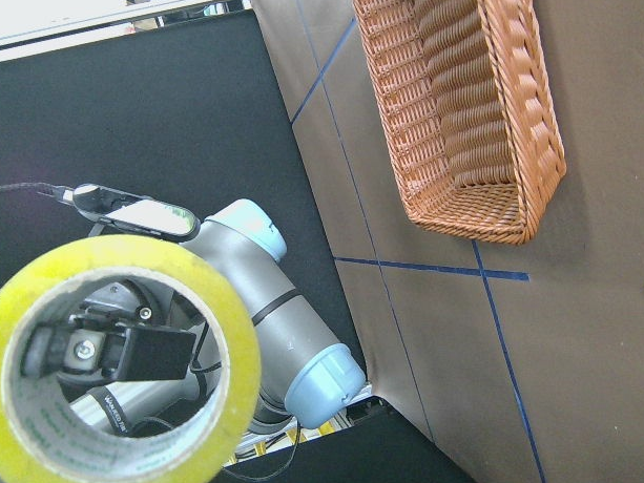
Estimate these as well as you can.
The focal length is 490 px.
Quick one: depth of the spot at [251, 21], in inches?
It's 53.8 in away.
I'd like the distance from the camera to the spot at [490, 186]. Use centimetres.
Roughly 51.5 cm from the viewpoint.
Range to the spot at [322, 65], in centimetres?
I'd say 95.0 cm.
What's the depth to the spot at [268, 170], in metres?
About 1.394 m.
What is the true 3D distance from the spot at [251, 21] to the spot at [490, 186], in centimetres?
That's roughly 108.8 cm.
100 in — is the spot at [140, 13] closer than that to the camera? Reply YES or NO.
YES.
